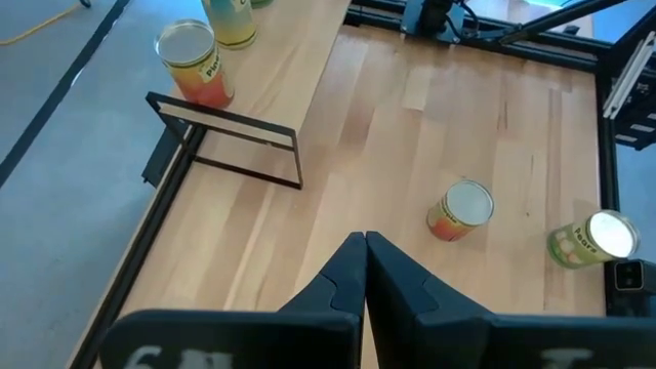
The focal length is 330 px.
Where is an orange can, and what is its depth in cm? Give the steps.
Pixel: (186, 44)
Edge pixels: (171, 74), (220, 56)
Apparent size = √((220 − 171)² + (74 − 56)²) = 52 px
Physical size ≈ 6.0 cm
Distance from the camera = focal length × physical size / apparent size = 330 × 6.0 / 52 = 38.1 cm
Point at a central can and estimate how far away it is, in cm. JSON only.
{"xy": [229, 30], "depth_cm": 47.1}
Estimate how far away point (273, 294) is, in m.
0.506
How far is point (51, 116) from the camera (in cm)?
159.8
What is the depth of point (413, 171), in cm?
59.0
